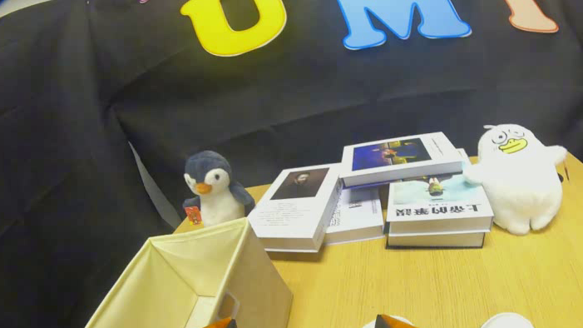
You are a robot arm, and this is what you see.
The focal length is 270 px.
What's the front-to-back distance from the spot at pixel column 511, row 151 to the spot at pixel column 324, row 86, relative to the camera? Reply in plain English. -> The distance from the camera to the spot at pixel column 324, row 86 minus the distance to the spot at pixel column 511, row 151 comes out to 410 millimetres.
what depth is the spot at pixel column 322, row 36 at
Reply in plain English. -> From where the picture was taken, the spot at pixel column 322, row 36 is about 674 millimetres away.
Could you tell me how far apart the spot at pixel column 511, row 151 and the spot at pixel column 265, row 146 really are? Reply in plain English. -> The vector from the spot at pixel column 511, row 151 to the spot at pixel column 265, row 146 has a length of 690 millimetres.
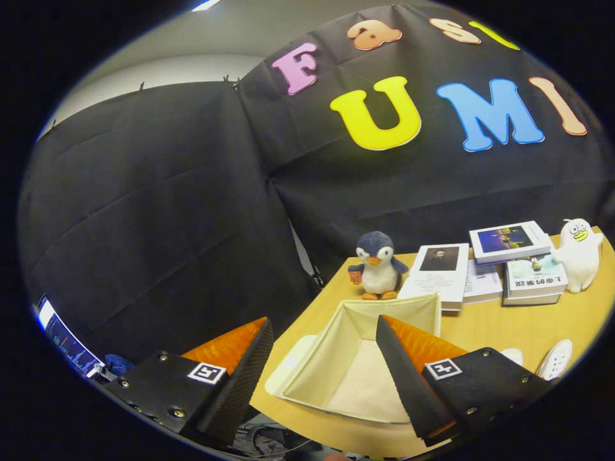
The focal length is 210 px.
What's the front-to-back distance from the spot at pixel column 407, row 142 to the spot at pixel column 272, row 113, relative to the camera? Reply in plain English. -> The distance from the camera to the spot at pixel column 272, row 113 minus the distance to the spot at pixel column 407, row 142 comes out to 266 millimetres.
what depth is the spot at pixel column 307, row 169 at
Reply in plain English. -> From where the picture was taken, the spot at pixel column 307, row 169 is about 959 millimetres away.
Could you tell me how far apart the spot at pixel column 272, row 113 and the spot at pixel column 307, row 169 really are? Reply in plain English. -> The vector from the spot at pixel column 272, row 113 to the spot at pixel column 307, row 169 has a length of 410 millimetres.
